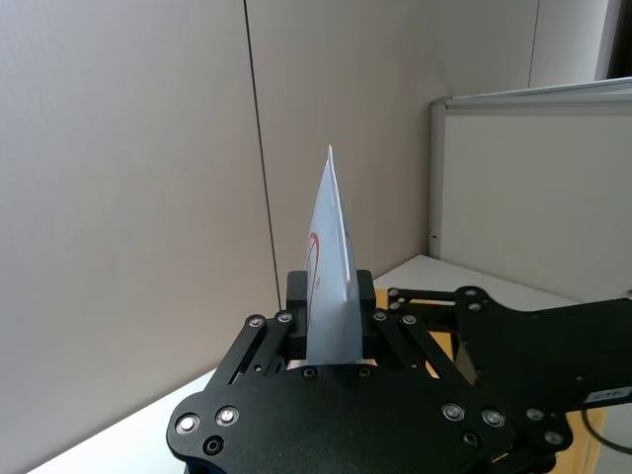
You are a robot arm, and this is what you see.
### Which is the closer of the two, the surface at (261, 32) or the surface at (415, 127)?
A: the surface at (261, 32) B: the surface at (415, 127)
A

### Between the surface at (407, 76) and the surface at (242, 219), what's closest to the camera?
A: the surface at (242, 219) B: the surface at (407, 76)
A

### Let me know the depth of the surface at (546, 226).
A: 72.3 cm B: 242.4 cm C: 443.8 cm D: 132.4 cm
A

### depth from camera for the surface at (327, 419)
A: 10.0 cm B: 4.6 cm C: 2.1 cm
A

